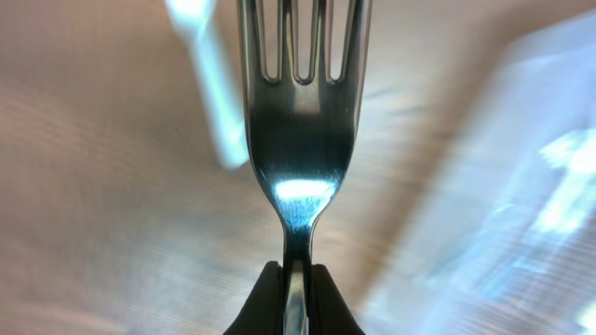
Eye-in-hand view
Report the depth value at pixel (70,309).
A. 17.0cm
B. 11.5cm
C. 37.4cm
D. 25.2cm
D
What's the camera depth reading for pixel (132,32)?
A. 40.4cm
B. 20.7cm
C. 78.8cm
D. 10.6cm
B
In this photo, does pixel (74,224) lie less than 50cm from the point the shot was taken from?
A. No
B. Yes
B
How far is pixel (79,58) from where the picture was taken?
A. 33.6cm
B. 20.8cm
B
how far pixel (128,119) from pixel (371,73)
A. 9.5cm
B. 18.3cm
B
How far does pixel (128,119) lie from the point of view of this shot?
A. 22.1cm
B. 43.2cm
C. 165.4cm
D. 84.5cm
A
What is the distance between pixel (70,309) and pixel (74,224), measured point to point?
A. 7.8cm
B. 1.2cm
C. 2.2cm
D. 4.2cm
A
